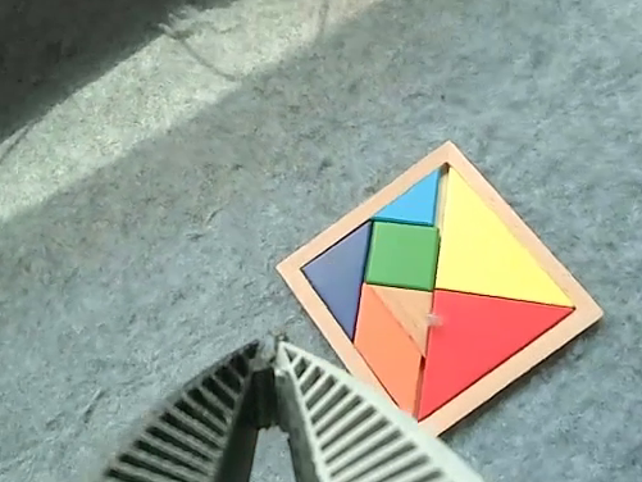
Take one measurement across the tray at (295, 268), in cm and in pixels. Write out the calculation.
Actual size ≈ 12.2 cm
Edge pixels: (370, 197), (508, 386)
Size in the image = √((508 − 370)² + (386 − 197)²) = 234 px
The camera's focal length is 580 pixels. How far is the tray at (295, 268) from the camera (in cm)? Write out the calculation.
Distance from the camera = focal length × actual size / size in the image = 580 × 12.2 / 234 = 30.2 cm
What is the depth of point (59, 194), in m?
0.37
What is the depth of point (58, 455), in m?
0.33
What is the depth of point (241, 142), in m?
0.36
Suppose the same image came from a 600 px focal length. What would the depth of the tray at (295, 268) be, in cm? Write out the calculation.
Distance from the camera = focal length × actual size / size in the image = 600 × 12.2 / 234 = 31.3 cm
